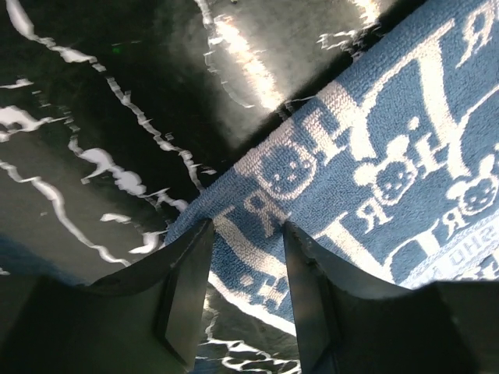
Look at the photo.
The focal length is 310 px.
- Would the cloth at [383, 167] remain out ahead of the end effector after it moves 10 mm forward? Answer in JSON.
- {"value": true}
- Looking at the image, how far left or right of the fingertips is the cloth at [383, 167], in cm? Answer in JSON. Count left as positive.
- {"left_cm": -6.8}
